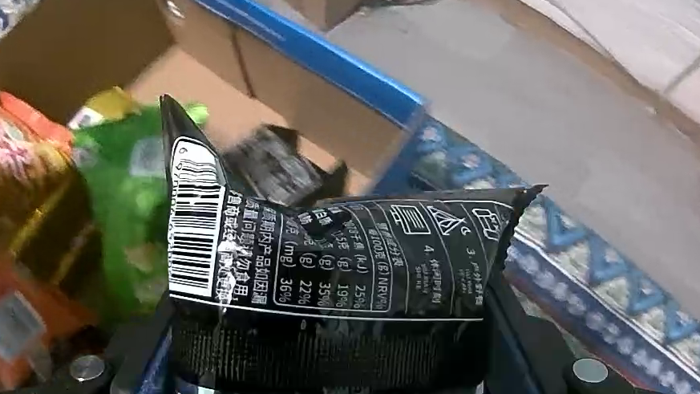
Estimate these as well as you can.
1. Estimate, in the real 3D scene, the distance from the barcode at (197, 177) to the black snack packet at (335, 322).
0.037 meters
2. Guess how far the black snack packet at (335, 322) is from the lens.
0.088 meters
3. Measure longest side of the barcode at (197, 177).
0.028 meters
